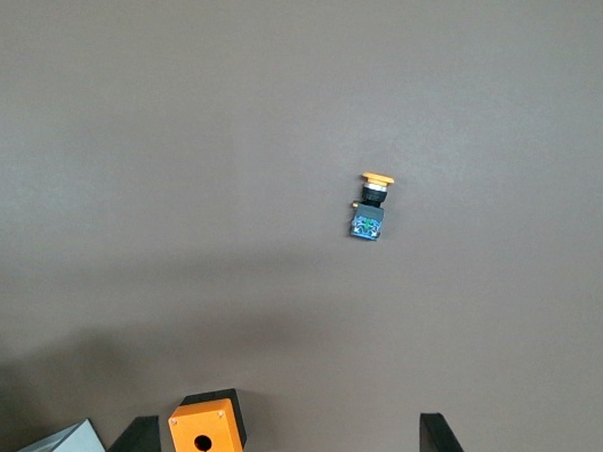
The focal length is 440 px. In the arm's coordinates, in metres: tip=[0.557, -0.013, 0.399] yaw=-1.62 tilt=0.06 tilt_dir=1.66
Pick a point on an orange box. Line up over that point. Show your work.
Orange box: pixel (206, 425)
Where the gripper would land: (326, 269)
Gap right in the image ≈ -0.148 m
Gap up in the image ≈ -0.184 m
Image right, in the arm's axes = (cos(yaw), sin(yaw)) = (cos(-1.62), sin(-1.62)) = (-0.049, -0.999)
Image up, in the arm's axes = (-sin(yaw), cos(yaw)) = (0.999, -0.049)
Move = gap right × image right + gap up × image up = -0.148 × (-0.049, -0.999) + (-0.184) × (0.999, -0.049) = (-0.177, 0.157) m
Goal = tip + move = (0.557, -0.013) + (-0.177, 0.157) = (0.380, 0.144) m
Distance to move = √((-0.177)² + 0.157²) = 0.237 m
Lined up already (within 0.02 m)? 0.237 ≥ 0.02, so no
